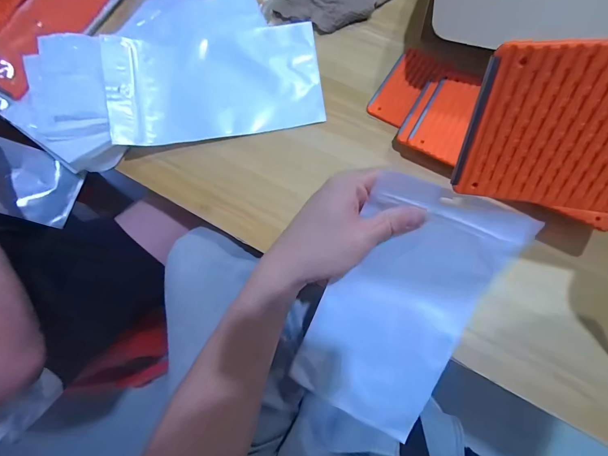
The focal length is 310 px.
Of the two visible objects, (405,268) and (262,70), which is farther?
(262,70)

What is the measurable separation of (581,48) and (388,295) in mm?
217

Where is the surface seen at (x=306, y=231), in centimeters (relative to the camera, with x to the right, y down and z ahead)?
(0.2, 0.3, 24.9)

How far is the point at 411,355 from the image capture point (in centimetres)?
27.8

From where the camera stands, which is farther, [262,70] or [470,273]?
[262,70]

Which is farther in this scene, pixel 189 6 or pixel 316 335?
pixel 189 6

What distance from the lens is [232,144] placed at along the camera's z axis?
0.362m

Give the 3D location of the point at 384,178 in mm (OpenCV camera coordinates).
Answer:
(70, -42, 263)

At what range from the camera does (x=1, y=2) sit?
48.5 cm

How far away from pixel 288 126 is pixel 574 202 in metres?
0.277

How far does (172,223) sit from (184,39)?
0.833 feet

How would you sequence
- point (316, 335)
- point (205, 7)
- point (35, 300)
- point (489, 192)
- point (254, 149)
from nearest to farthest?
point (489, 192)
point (316, 335)
point (254, 149)
point (205, 7)
point (35, 300)

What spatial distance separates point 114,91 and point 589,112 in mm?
426

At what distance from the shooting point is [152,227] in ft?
1.533

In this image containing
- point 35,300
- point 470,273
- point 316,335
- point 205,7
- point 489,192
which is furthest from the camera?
point 35,300

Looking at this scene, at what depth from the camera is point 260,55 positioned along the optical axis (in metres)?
0.381

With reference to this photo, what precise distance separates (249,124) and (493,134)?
0.871 ft

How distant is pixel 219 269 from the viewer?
396mm

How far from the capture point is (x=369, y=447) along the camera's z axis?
1.099ft

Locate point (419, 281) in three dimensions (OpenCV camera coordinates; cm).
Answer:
(11.0, 5.1, 28.8)

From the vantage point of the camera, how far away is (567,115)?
0.168 metres

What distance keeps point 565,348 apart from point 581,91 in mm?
245

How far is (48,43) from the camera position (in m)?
0.373
